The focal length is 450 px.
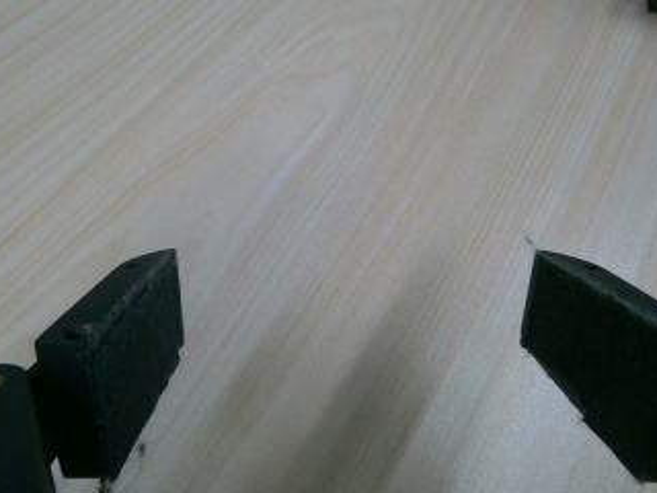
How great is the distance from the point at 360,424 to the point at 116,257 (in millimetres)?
93

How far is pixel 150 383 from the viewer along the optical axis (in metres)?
0.08

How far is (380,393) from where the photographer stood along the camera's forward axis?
0.432ft

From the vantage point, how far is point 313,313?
14.0cm

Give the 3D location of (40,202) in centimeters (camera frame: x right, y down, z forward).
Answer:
(-10.0, -1.5, 15.0)

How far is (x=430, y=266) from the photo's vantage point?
0.15m

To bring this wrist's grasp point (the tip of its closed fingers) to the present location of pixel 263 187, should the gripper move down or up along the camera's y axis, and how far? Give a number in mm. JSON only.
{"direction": "up", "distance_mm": 28}

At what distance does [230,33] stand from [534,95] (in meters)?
0.13

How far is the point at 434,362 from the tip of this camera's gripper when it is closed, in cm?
4.4

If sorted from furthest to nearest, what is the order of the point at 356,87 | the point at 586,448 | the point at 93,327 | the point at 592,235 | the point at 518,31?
the point at 518,31 > the point at 356,87 > the point at 592,235 > the point at 586,448 > the point at 93,327

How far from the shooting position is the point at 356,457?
12.4cm

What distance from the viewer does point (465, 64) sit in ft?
0.62

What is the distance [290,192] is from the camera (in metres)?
0.16

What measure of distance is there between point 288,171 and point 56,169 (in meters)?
0.08

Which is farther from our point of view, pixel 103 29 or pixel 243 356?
pixel 103 29

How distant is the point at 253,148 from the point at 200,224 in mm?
36

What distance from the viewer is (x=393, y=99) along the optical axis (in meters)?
0.18

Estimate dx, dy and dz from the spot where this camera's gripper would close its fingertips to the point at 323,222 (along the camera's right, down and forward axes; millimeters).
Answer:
(-8, -16, 40)

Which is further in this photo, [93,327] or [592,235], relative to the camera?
[592,235]

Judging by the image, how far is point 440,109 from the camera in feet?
0.58

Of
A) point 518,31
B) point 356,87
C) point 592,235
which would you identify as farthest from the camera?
point 518,31

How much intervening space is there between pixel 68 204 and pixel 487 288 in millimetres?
145

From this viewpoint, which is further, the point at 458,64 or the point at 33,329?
the point at 458,64

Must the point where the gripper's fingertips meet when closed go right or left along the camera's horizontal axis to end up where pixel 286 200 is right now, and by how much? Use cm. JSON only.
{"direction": "left", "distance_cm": 2.1}

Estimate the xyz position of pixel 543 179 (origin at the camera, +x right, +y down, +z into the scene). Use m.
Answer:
(0.080, -0.025, 0.168)

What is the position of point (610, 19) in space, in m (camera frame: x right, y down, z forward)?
(0.130, -0.105, 0.208)
